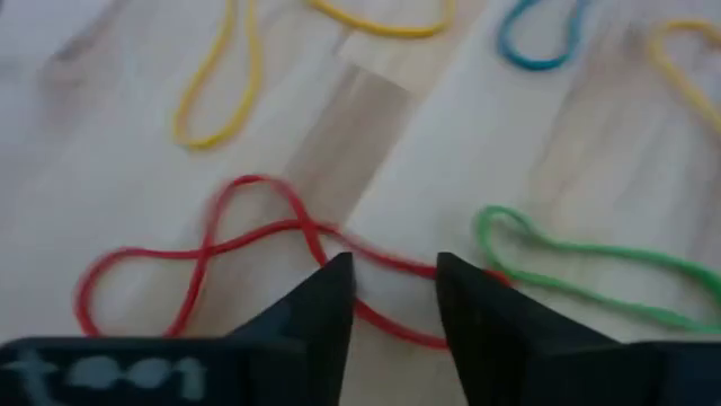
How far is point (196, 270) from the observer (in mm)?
110

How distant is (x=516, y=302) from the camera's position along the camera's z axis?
0.07 meters

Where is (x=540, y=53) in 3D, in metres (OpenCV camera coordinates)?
(0.063, -0.054, 0.129)

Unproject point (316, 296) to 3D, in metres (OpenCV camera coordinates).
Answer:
(-0.010, 0.019, 0.076)

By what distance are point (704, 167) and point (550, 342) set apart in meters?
0.10

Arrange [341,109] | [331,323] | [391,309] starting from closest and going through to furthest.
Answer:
[331,323] → [391,309] → [341,109]

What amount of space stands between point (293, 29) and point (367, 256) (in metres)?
0.09

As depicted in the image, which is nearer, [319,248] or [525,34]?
[319,248]

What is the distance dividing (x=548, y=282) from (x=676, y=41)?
0.10 meters

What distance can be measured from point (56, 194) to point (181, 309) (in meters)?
0.06

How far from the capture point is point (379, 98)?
0.412ft

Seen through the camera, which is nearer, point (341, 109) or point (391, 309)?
point (391, 309)

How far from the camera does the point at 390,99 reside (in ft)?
0.41

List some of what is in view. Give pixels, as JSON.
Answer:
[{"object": "green band", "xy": [586, 265]}, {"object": "red band", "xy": [254, 238]}]

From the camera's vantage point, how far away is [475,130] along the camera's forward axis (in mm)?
121

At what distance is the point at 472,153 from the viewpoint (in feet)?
0.39

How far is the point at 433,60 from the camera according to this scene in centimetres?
13.0

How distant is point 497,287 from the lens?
0.08 metres
